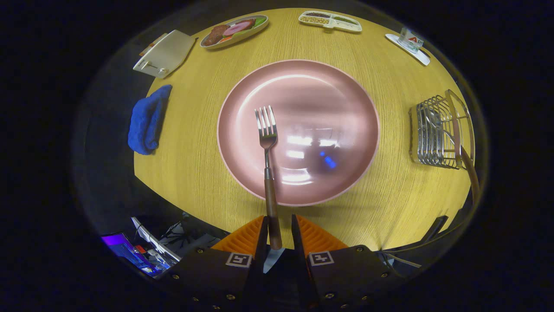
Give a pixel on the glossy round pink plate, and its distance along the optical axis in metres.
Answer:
(346,86), 0.146 metres

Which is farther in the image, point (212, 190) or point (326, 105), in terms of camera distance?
point (212, 190)

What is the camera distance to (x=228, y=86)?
20.8cm

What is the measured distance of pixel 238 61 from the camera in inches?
8.11

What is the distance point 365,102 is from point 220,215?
0.30 metres

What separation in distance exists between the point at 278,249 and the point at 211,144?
0.21 meters

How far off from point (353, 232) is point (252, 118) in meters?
0.24

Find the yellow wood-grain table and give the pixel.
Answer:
(190,173)

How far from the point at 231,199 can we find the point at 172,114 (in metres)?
0.28

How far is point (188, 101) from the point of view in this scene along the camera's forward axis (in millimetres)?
233

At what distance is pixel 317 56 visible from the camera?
171 millimetres

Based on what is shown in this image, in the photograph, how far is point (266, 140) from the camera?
17.9 centimetres

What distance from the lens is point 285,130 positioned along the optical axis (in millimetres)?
178

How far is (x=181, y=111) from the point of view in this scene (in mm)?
237

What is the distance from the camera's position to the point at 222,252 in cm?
6.5

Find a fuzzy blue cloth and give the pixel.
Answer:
(147, 121)

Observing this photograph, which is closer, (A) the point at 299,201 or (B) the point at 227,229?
(A) the point at 299,201

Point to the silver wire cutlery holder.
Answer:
(435, 132)

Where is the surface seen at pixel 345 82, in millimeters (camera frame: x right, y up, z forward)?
(84, 115, 142)

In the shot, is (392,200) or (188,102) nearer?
(392,200)

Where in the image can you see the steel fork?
(268, 164)

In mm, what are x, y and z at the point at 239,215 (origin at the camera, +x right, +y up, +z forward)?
(-68, -106, 203)
